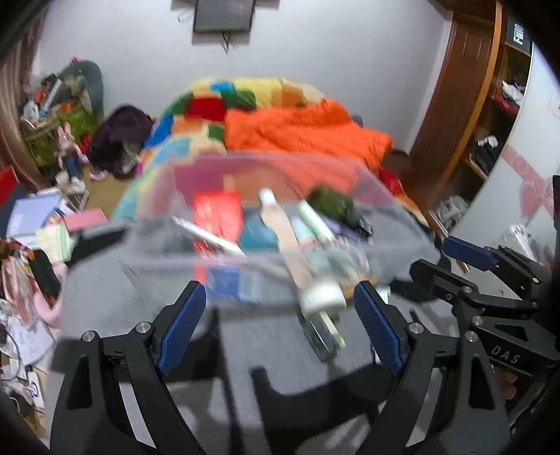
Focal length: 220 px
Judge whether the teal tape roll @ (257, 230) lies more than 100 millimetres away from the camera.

Yes

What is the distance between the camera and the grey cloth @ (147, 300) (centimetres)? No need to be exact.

14 centimetres

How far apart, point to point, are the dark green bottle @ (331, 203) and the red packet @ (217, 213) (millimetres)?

137 millimetres

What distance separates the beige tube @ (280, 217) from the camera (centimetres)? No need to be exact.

26 centimetres

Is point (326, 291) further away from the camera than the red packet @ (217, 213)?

No

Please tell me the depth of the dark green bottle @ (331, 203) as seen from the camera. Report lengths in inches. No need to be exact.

10 inches

